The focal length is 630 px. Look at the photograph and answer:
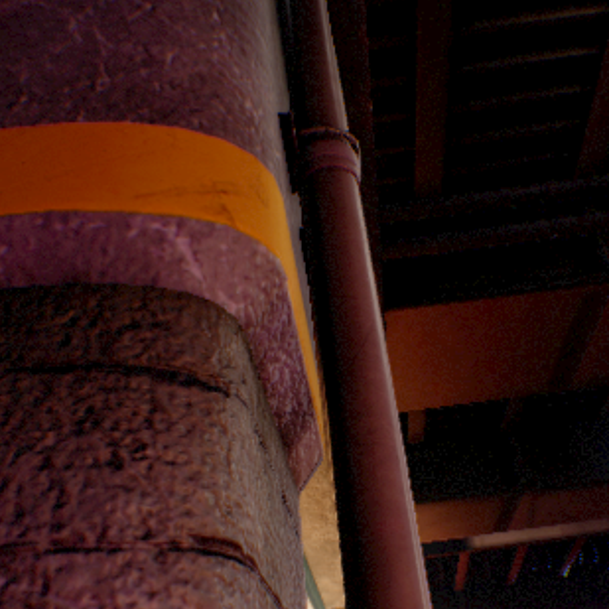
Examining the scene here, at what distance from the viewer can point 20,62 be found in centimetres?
194

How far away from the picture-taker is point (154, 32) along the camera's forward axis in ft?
6.67

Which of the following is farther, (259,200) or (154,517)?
(259,200)

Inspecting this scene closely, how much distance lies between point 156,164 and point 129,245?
0.83 ft

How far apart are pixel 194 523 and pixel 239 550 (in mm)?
113

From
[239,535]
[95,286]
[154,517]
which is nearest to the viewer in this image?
[154,517]

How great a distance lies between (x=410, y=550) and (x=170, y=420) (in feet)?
2.10

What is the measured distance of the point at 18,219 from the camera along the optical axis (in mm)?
1524

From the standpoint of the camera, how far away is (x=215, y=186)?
5.46 feet

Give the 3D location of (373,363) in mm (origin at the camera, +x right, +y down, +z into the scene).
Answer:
(197, 178, 1754)

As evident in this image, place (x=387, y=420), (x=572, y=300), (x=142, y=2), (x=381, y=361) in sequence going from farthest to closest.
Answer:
(x=572, y=300) > (x=142, y=2) > (x=381, y=361) > (x=387, y=420)

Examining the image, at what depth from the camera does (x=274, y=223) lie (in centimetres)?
175

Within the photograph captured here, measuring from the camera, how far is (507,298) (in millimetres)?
6605

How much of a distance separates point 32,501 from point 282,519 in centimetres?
83

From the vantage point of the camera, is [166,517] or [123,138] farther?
[123,138]

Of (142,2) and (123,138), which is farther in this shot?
(142,2)

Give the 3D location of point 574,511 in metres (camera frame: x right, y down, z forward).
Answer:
(5.34, 4.10, 11.56)

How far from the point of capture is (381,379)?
1729 mm

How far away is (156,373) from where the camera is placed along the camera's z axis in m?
1.33

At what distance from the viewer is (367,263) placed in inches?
80.5

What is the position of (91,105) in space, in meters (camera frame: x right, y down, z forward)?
(-0.54, -0.48, 1.79)

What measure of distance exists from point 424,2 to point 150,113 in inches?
188
